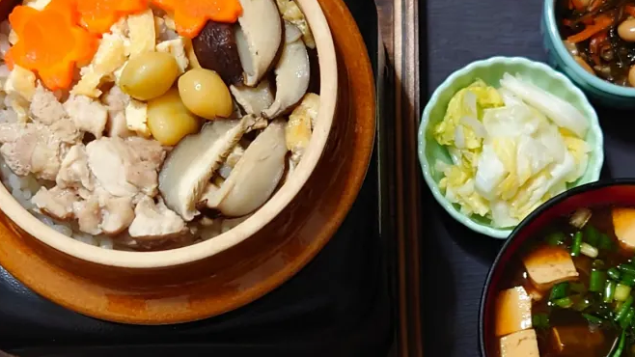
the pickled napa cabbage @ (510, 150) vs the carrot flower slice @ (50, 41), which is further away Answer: the pickled napa cabbage
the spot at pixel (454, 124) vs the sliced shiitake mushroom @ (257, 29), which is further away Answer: the spot at pixel (454, 124)
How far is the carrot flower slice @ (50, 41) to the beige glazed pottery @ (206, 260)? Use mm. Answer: approximately 94 millimetres
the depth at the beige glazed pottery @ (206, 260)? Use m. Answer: approximately 0.386 metres
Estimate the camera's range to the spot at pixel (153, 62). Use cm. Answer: approximately 38.8 centimetres
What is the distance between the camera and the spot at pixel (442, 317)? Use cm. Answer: approximately 51.9 centimetres
